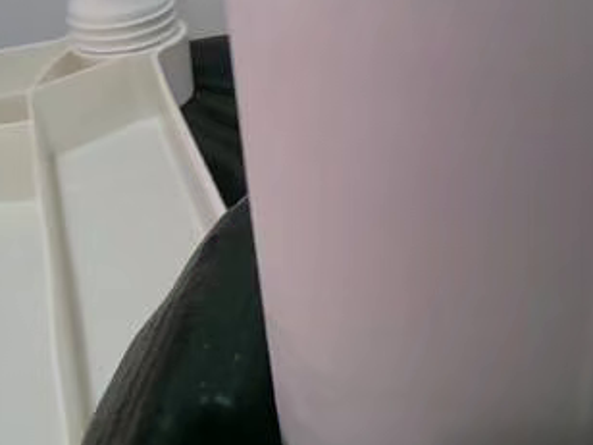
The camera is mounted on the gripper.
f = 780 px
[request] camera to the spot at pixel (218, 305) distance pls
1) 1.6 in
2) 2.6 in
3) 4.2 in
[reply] 2
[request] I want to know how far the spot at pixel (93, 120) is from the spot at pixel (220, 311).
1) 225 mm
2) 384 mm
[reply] 1
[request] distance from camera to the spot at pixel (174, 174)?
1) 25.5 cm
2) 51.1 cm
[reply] 1
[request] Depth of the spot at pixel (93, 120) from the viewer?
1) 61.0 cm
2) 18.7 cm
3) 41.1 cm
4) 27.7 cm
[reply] 4
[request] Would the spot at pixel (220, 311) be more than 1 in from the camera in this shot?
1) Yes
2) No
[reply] 1
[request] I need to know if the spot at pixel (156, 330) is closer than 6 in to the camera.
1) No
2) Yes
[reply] 2
